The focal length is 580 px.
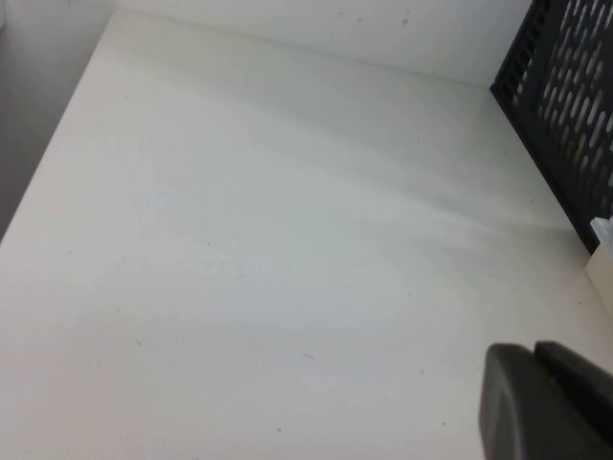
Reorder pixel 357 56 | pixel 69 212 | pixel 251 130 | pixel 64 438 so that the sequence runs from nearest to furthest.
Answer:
1. pixel 64 438
2. pixel 69 212
3. pixel 251 130
4. pixel 357 56

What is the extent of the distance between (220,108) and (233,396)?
26.0cm

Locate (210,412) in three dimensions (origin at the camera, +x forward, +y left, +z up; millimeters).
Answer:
(258, 41, -78)

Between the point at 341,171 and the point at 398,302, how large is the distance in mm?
130

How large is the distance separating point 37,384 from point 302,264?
0.15 meters

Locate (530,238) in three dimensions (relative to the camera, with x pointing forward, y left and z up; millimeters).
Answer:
(424, -166, 0)

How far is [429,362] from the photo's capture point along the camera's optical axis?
0.31 meters

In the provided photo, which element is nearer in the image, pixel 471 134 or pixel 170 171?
pixel 170 171

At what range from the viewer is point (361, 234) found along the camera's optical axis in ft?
1.25

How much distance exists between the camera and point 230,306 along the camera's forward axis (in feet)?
1.01

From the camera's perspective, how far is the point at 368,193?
1.373 ft

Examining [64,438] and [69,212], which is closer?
[64,438]

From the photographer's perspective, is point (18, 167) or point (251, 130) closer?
point (251, 130)

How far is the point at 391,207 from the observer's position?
16.22 inches

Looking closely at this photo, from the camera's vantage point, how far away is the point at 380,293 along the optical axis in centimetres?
34.3

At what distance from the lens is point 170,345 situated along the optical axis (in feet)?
0.92

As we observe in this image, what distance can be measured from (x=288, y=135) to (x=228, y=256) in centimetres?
15.2

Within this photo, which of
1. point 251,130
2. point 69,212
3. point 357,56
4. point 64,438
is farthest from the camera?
point 357,56

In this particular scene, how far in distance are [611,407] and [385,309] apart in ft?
0.82

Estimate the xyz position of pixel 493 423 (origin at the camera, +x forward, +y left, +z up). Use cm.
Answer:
(10.5, -3.4, -3.3)

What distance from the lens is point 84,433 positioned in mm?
238

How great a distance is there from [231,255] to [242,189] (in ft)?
0.22

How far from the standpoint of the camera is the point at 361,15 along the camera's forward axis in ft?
1.87
